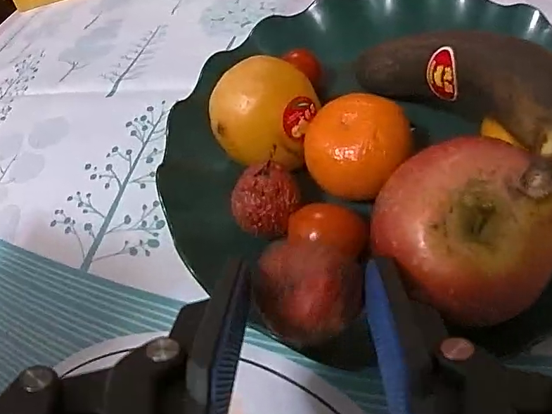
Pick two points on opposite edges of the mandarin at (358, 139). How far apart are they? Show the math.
Actual span ≈ 4.6 cm
Opposite edges: (319, 187), (392, 101)
Span in the image = √((392 − 319)² + (187 − 101)²) = 113 px
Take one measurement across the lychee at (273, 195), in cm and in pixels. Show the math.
Actual span ≈ 3.1 cm
Opposite edges: (235, 221), (296, 180)
Span in the image = √((296 − 235)² + (221 − 180)²) = 73 px
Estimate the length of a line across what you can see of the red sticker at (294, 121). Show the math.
Actual span ≈ 2.0 cm
Opposite edges: (287, 136), (307, 97)
Span in the image = √((307 − 287)² + (136 − 97)²) = 44 px
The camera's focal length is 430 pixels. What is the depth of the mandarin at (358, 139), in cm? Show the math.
Depth = focal length × actual span / span in the image = 430 × 4.6 / 113 = 17.5 cm
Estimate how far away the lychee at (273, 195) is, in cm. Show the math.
Depth = focal length × actual span / span in the image = 430 × 3.1 / 73 = 18.3 cm
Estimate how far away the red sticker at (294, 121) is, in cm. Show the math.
Depth = focal length × actual span / span in the image = 430 × 2.0 / 44 = 19.5 cm
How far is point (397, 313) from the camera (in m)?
0.09
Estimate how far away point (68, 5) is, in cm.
46.9
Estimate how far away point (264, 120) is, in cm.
18.1
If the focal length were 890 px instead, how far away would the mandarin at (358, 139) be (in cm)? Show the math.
Depth = focal length × actual span / span in the image = 890 × 4.6 / 113 = 36.2 cm
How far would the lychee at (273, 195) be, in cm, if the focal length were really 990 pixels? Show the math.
Depth = focal length × actual span / span in the image = 990 × 3.1 / 73 = 42.0 cm
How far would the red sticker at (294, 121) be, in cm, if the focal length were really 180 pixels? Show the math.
Depth = focal length × actual span / span in the image = 180 × 2.0 / 44 = 8.2 cm
